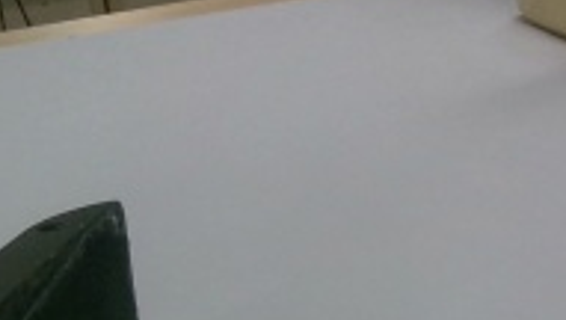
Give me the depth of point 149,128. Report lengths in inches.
Around 13.2in.
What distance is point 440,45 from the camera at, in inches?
16.5in.
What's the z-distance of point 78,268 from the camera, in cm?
It's roughly 7.9cm from the lens.
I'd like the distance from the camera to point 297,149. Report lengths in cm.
The camera is 31.3cm from point 297,149.
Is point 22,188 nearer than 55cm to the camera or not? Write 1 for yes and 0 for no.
1
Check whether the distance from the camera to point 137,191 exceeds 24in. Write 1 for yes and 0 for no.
0
